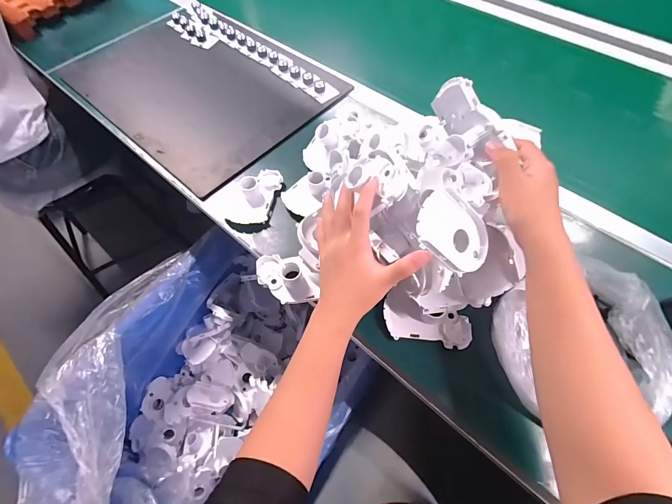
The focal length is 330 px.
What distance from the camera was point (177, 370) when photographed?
0.767m

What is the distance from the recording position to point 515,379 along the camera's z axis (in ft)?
1.180

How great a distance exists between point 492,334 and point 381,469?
0.867 feet

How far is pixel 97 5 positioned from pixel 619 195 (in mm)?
1761

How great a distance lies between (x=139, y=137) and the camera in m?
0.572

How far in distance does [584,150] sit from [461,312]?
1.300m

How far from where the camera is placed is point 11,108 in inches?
27.79

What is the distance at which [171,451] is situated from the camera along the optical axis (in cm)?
65.3

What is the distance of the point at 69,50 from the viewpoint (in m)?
0.684

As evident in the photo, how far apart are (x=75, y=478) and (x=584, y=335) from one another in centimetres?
63.6

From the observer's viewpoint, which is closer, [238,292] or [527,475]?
[527,475]

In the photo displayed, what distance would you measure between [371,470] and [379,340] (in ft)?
0.736

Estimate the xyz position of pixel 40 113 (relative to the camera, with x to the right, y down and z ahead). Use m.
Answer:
(-0.655, -0.306, 0.731)

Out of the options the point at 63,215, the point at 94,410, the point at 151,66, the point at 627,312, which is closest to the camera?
the point at 627,312

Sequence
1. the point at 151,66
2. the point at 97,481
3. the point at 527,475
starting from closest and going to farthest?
the point at 527,475, the point at 97,481, the point at 151,66

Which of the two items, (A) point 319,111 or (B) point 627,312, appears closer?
(B) point 627,312

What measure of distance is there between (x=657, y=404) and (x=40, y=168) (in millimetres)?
1164

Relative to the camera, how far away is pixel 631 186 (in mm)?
1236

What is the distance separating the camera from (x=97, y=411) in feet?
1.640

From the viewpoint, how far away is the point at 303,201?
49.2 centimetres

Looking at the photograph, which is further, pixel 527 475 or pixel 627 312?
pixel 627 312

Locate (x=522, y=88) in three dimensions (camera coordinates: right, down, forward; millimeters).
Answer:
(741, -648, 1309)

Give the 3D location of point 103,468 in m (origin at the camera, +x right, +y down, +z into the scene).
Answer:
(-0.326, 0.304, 0.463)
